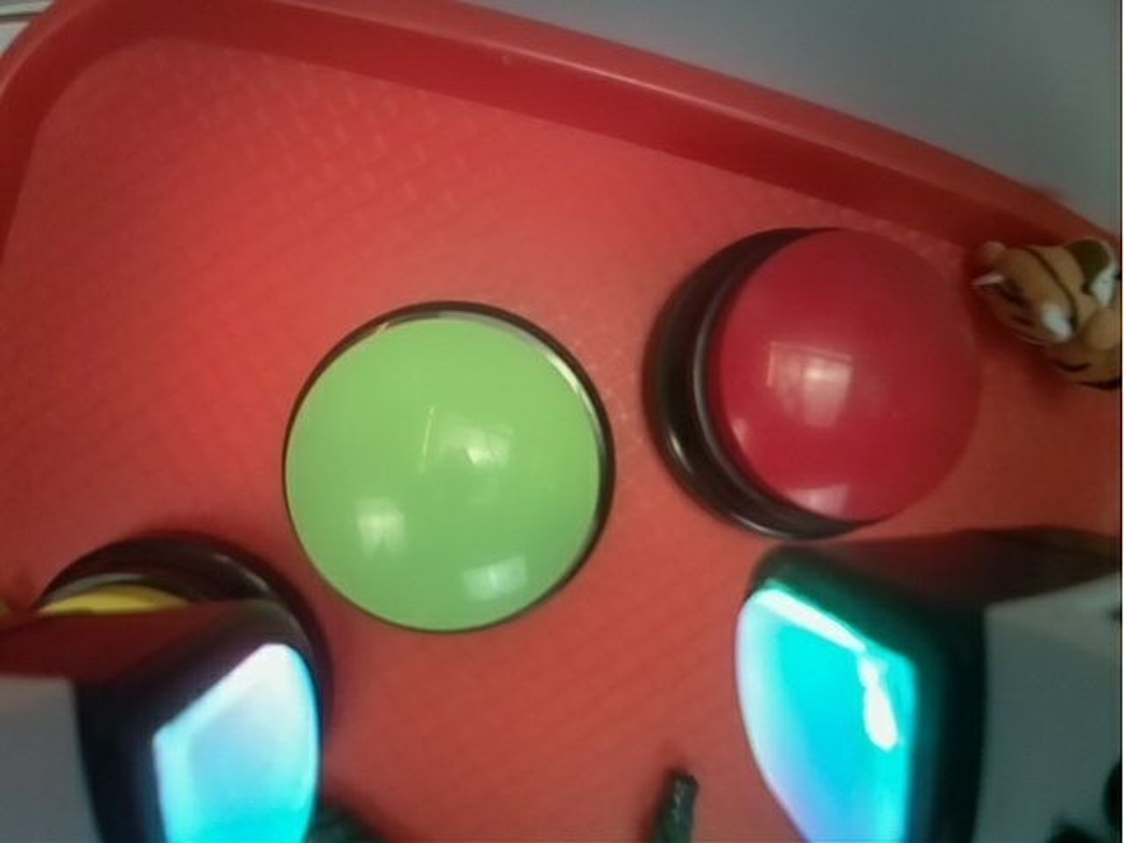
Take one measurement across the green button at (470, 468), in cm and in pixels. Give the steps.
Actual size ≈ 7.1 cm
Edges: (285, 468), (608, 468)
Apparent size = 608 − 285 = 323 px
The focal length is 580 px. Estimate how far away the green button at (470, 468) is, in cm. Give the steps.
Distance = focal length × actual size ÷ apparent size = 580 × 7.1 ÷ 323 = 12.7 cm
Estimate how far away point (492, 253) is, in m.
0.158
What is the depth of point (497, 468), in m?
0.126
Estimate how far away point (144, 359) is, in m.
0.151
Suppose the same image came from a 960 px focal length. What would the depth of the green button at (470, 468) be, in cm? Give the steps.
Distance = focal length × actual size ÷ apparent size = 960 × 7.1 ÷ 323 = 21.1 cm
